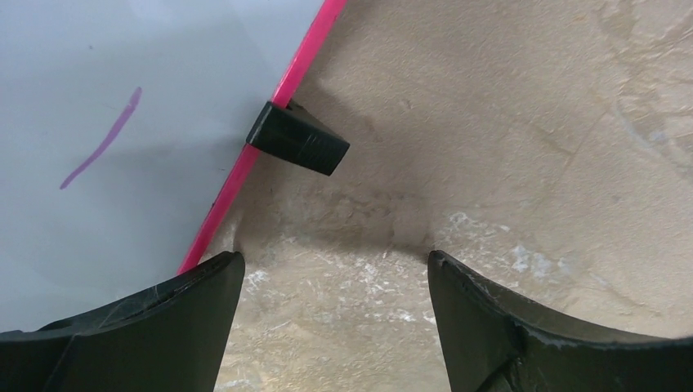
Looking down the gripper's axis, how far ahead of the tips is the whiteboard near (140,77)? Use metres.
0.036
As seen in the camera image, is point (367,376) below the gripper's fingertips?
yes
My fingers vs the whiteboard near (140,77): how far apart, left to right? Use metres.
left: 0.069
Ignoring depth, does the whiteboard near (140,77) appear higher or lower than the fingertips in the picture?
higher
